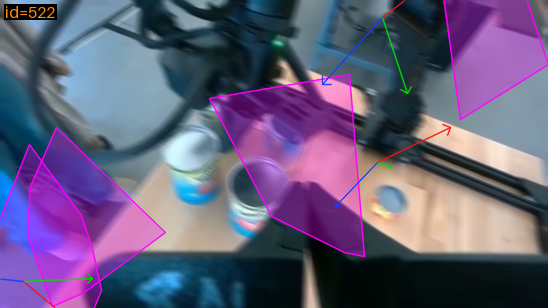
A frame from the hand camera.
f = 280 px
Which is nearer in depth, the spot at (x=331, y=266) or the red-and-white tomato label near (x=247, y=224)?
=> spot at (x=331, y=266)
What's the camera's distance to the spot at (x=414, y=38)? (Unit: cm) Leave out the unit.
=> 38.9
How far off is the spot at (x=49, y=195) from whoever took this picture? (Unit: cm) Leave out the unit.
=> 129.9
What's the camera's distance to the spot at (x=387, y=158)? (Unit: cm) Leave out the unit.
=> 66.8
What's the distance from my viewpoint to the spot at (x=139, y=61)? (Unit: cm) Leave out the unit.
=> 190.1
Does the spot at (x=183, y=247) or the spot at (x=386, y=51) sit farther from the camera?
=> spot at (x=386, y=51)
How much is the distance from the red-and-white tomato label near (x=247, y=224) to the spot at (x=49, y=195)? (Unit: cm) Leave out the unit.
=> 142.3
